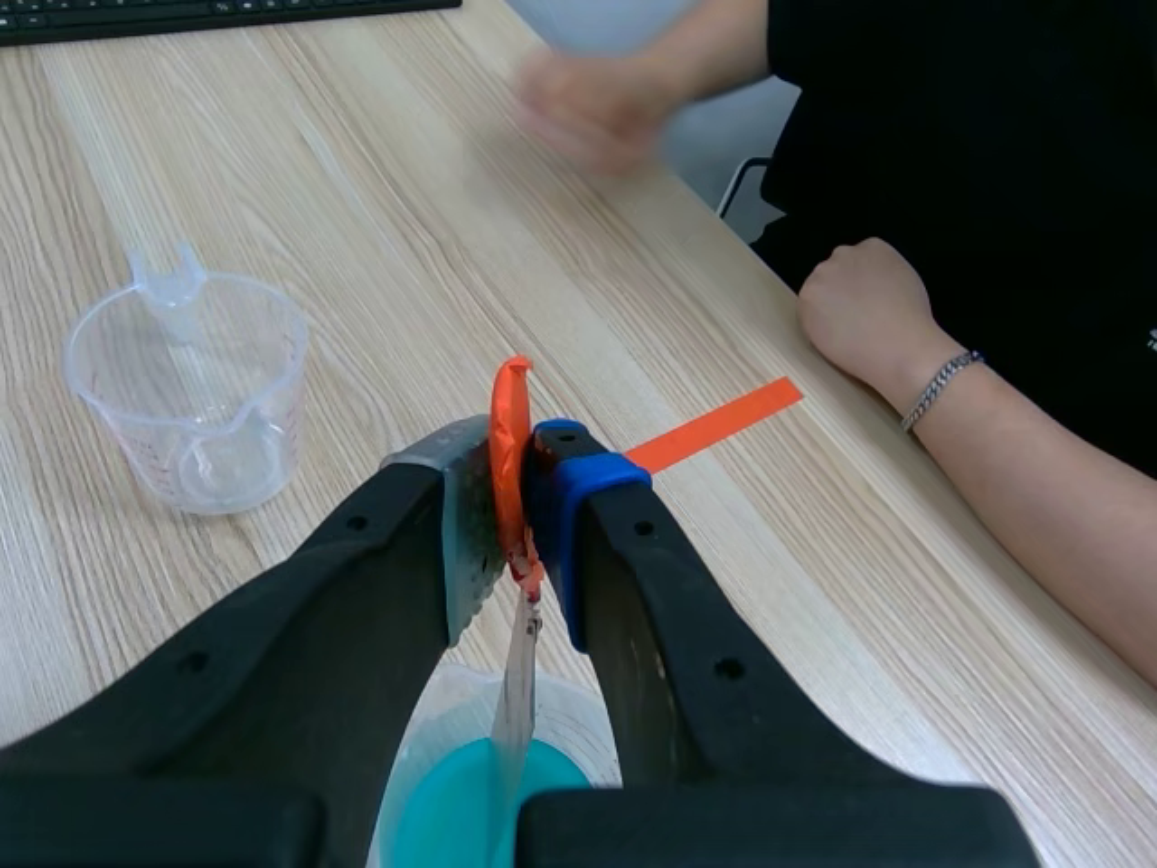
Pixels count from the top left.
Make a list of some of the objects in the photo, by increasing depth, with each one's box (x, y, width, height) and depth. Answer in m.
clear plastic measuring cup: [65, 246, 242, 269]; 0.384 m
silver chain bracelet: [900, 351, 83, 81]; 0.424 m
orange paper strip: [626, 378, 177, 96]; 0.443 m

